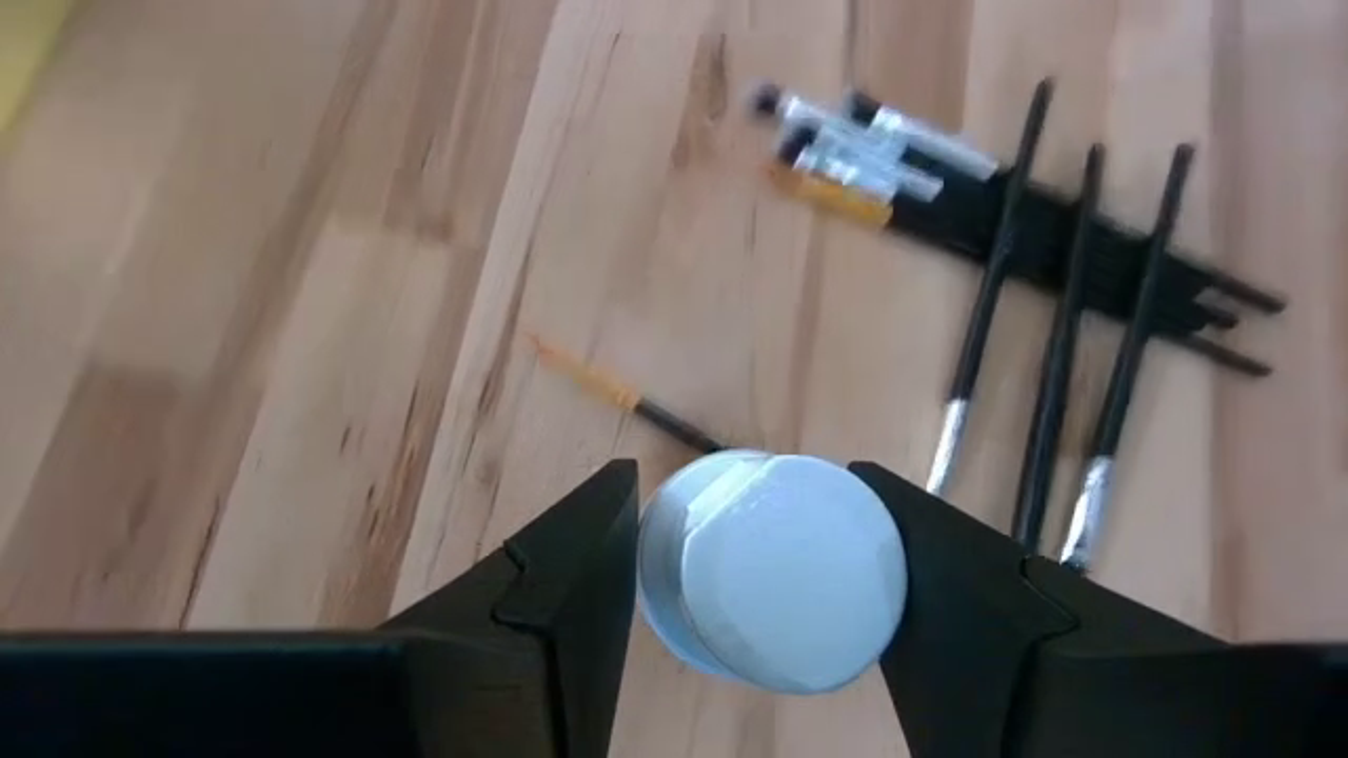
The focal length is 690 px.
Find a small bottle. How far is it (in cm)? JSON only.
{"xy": [769, 569], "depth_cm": 7.8}
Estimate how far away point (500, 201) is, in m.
0.191
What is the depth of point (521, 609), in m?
0.061
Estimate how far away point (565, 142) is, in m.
0.197
